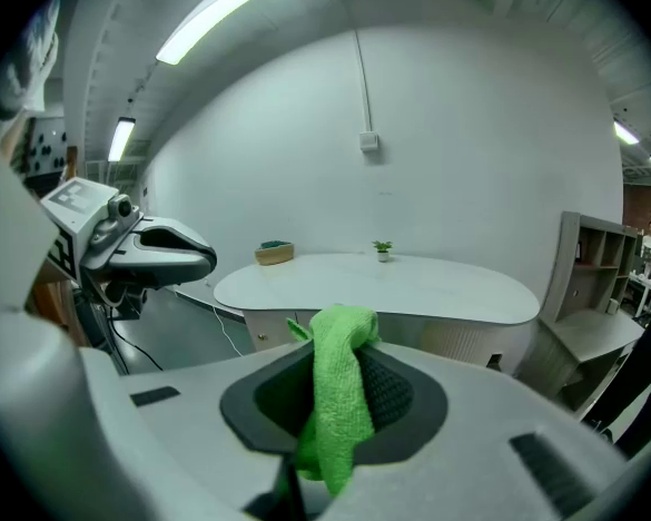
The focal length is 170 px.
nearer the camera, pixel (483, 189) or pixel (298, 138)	pixel (483, 189)
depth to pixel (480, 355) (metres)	0.340
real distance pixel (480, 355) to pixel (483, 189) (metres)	0.732
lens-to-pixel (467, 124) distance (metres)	0.508
